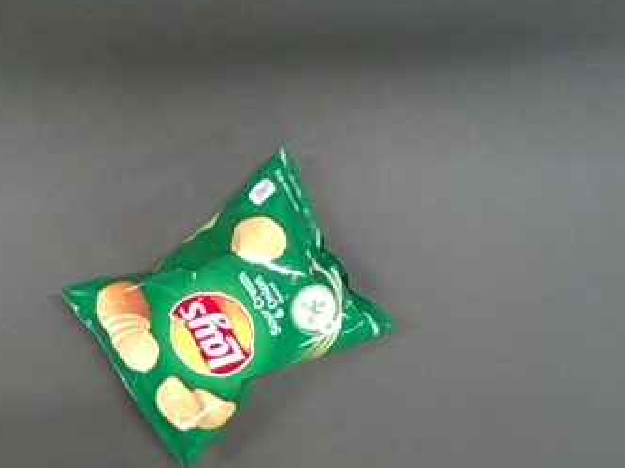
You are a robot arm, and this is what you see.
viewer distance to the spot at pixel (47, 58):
53.1 cm.
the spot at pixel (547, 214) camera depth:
57.0 cm.
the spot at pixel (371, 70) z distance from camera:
55.1 cm.
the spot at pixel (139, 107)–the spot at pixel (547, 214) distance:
30.7 cm.
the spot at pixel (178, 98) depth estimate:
54.2 cm.
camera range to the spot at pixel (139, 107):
54.0 cm.
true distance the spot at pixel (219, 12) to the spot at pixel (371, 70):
11.5 cm.
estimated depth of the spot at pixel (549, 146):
56.8 cm.
